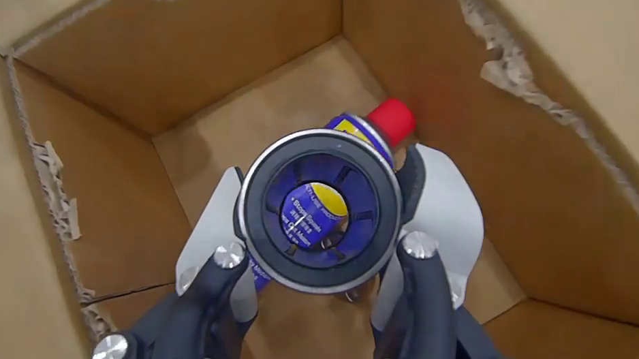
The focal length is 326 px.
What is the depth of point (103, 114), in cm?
24.8
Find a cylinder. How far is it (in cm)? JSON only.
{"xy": [320, 143], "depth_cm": 9.7}
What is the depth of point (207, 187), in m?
0.307
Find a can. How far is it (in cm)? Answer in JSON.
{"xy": [390, 117], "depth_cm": 26.5}
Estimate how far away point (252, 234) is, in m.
0.094
